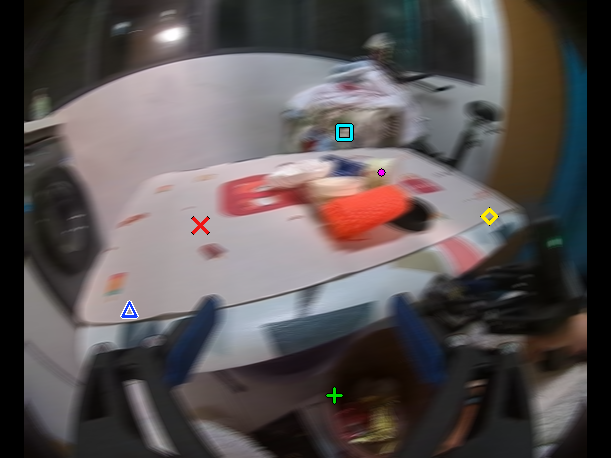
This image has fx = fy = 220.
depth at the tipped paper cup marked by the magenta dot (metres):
0.369
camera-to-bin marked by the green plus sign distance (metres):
0.261
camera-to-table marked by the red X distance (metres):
0.341
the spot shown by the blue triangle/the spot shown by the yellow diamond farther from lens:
spot shown by the yellow diamond
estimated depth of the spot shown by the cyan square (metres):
1.011
